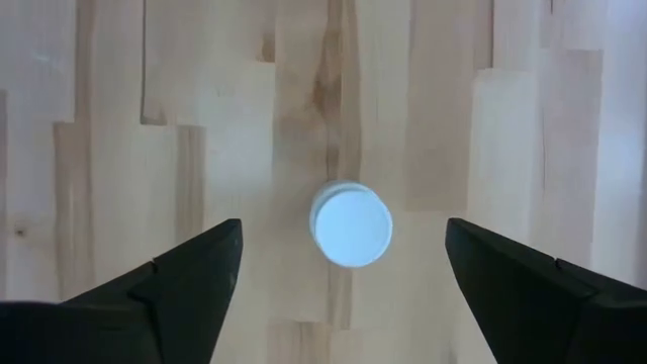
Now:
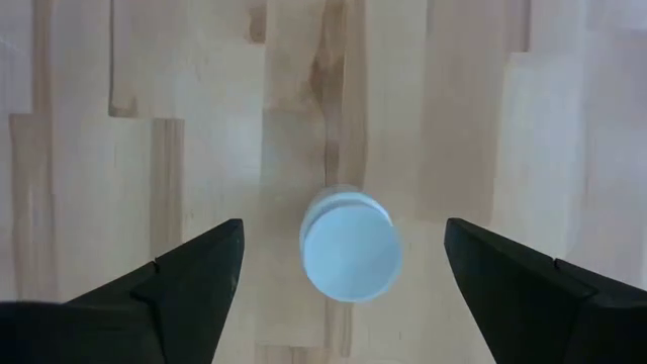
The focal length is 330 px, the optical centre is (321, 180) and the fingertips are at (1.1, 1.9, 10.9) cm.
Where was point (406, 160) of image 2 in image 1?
[396, 159]
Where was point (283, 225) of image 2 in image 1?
[291, 217]
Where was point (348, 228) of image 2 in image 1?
[351, 208]
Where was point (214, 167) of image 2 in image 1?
[232, 168]
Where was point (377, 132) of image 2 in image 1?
[371, 136]
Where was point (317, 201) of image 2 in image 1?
[322, 192]
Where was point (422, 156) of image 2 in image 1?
[408, 155]
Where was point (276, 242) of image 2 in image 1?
[285, 231]
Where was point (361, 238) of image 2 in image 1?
[361, 216]
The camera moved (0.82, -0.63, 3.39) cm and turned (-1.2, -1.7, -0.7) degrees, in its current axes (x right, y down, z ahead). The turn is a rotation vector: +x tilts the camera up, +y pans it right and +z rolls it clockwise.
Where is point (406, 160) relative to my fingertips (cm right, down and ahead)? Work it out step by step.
Match in image 1: (396, 159)
Lens distortion: small
Without the rotation = (396, 159) rotated by (1.2, 1.7, 0.7) degrees = (407, 153)
Shift in y = 153 - 160 = -7 px, too small to triangulate
Depth by eye ~ 18.7 cm
Right of the camera = (x - centre x) * depth / focal length = (406 - 321) * 18.7 / 330 = 4.8 cm
Down from the camera = (y - centre y) * depth / focal length = (160 - 180) * 18.7 / 330 = -1.1 cm
Offset = (right, down, depth) - fingertips = (4.8, -1.1, 18.7) - (1.1, 1.9, 10.9) = (3.7, -3.0, 7.8) cm
Is that point where the fingertips would close? no
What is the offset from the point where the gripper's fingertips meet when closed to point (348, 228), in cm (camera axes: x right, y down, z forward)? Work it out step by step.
Match in image 1: (351, 208)
Lens distortion: small
Without the rotation = (351, 208) rotated by (1.2, 1.7, 0.7) degrees = (361, 202)
Shift in y = 202 - 228 = -26 px
Pixels from centre = 202 - 180 = 22 px
Depth = (focal length * move down - pixels from centre * move ahead) / shift = (330 * (-0.63) - 22 * 3.39) / (-26) = (-207.9 - 74.58) / (-26) = -282.48 / (-26) = 10.9 cm
Right of the camera = (x - centre x) * depth / focal length = (348 - 321) * 10.9 / 330 = 0.9 cm
Down from the camera = (y - centre y) * depth / focal length = (228 - 180) * 10.9 / 330 = 1.6 cm
Offset = (right, down, depth) - fingertips = (0.9, 1.6, 10.9) - (1.1, 1.9, 10.9) = (-0.2, -0.3, 0.0) cm
Is that point where the fingertips would close? yes
